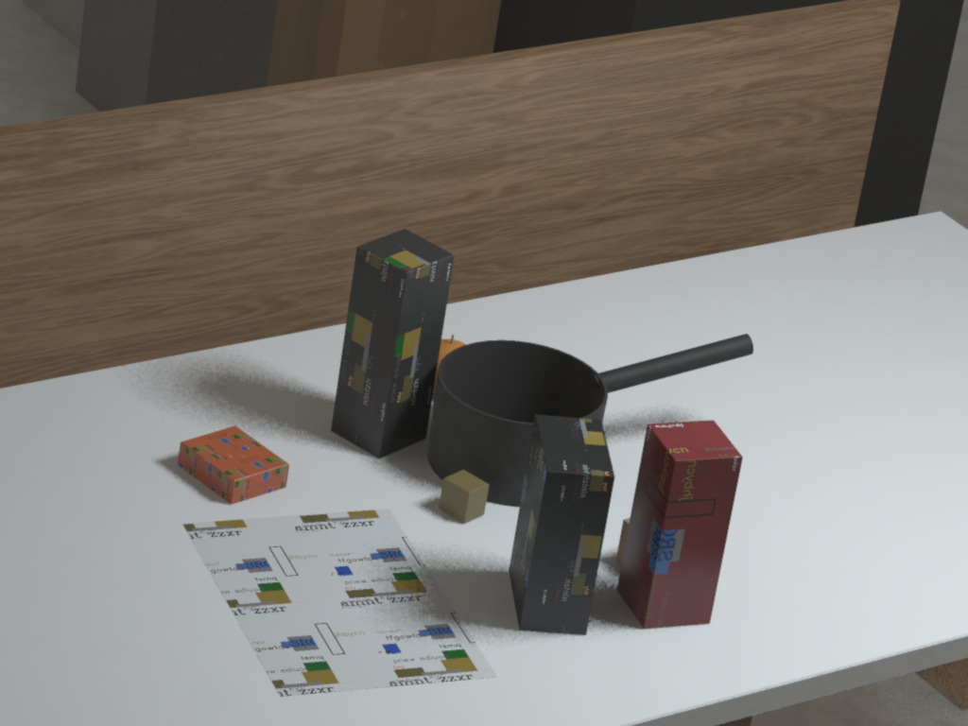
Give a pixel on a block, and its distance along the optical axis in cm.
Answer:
(463, 496), 392.1 cm

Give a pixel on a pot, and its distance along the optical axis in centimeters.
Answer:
(523, 387), 409.6 centimeters

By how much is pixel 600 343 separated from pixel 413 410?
1.121 ft

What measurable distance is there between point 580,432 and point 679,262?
30.09 inches

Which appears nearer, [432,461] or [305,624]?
[305,624]

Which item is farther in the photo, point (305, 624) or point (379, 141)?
point (379, 141)

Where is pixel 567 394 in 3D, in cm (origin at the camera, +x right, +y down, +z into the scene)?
(8.4, 3.2, 407.9)

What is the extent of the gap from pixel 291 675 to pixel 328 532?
0.847ft

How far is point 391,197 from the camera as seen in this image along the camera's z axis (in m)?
4.420

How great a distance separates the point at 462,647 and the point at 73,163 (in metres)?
0.740

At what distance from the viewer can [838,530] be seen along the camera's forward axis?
4.024 metres

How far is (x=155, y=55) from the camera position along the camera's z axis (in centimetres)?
664.3

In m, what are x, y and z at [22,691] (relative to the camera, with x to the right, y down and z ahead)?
(-0.406, 0.289, 3.570)

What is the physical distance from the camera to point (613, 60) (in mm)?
4513

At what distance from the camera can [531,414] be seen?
4108 millimetres

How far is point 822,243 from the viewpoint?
15.068ft

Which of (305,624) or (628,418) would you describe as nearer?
(305,624)

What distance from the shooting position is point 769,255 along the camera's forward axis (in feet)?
14.913

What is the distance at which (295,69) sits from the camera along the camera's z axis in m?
5.716
